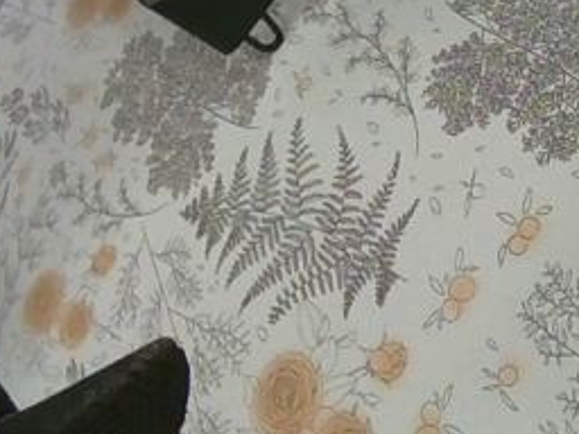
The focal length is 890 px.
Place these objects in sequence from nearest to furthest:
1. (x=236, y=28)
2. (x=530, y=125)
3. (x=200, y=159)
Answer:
(x=530, y=125)
(x=236, y=28)
(x=200, y=159)

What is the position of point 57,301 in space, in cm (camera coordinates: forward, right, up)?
(54.5, -13.2, -5.0)

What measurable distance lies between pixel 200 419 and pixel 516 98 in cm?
21.0

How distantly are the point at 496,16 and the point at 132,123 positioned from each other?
0.820 feet

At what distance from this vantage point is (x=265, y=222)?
1.454ft

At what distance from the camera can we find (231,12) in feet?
1.476

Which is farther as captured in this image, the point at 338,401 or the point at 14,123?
the point at 14,123

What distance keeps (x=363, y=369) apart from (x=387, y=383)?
0.60 inches

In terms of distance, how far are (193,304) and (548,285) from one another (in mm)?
200

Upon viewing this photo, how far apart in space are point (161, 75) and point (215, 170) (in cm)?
9.6

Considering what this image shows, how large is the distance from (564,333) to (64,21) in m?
0.464

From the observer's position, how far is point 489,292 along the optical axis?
34.0 centimetres

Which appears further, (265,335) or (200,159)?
(200,159)

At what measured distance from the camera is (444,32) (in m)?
0.403

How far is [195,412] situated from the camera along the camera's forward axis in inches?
17.05

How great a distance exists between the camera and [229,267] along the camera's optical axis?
0.451 meters

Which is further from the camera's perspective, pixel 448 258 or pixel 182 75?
pixel 182 75

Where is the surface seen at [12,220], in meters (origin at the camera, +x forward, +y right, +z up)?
(0.613, -0.177, -0.003)

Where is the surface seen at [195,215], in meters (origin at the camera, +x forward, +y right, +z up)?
(0.483, -0.048, 0.000)

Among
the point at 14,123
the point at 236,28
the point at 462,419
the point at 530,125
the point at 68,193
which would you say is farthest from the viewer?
the point at 14,123

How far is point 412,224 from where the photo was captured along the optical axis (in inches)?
14.91

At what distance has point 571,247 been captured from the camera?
0.322 meters

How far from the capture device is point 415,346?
35.7 centimetres
